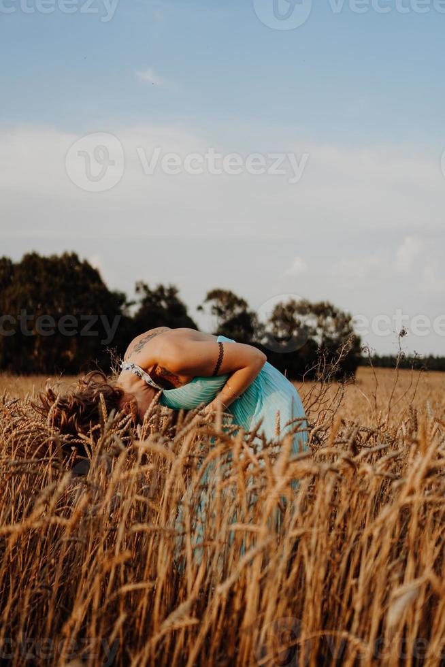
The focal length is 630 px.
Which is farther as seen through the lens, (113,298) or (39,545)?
(113,298)

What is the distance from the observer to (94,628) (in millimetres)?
1613

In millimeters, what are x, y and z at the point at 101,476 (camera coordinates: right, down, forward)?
(-410, 483, 2117)

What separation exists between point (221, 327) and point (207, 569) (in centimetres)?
2516

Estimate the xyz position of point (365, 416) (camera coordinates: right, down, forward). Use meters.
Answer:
(1.52, 0.88, 6.65)

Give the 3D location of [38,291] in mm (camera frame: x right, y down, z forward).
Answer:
(-6647, -1511, 22672)

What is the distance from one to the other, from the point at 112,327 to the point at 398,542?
2108 centimetres

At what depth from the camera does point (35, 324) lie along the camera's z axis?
2162cm

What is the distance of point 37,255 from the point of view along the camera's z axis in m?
24.2

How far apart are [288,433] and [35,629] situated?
1309 mm

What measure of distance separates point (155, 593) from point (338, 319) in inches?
1008

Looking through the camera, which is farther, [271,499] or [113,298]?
[113,298]

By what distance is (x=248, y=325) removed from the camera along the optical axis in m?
27.3

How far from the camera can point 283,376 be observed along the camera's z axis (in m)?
3.68

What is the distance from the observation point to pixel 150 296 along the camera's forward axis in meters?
26.7

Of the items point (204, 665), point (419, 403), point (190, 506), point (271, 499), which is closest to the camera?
point (271, 499)

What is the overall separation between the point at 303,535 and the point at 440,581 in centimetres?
51

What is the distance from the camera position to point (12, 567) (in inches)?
90.0

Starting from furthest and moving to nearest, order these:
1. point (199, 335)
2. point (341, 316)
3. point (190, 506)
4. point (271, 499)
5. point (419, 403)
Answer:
1. point (341, 316)
2. point (419, 403)
3. point (199, 335)
4. point (190, 506)
5. point (271, 499)

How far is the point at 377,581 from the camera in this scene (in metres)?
1.57

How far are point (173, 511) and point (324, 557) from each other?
1.57 feet

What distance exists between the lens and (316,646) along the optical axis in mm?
1516

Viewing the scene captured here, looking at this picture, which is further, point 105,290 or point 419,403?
point 105,290
